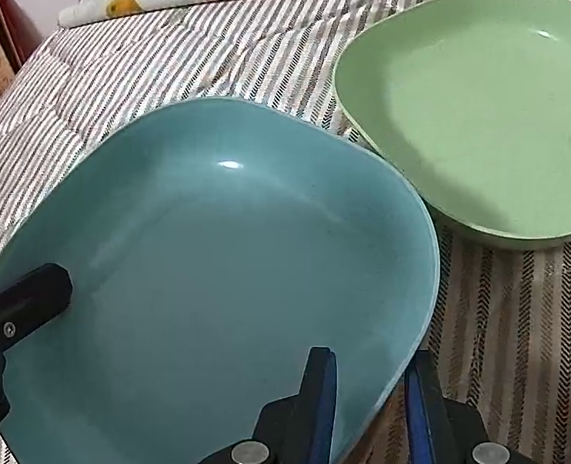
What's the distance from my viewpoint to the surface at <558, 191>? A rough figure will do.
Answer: approx. 17 cm
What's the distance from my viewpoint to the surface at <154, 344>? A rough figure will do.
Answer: approx. 16 cm
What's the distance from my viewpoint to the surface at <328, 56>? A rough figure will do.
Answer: approx. 25 cm
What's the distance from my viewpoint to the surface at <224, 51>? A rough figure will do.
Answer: approx. 29 cm
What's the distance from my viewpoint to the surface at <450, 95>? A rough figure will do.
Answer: approx. 22 cm
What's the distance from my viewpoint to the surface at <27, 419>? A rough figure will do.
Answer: approx. 13 cm
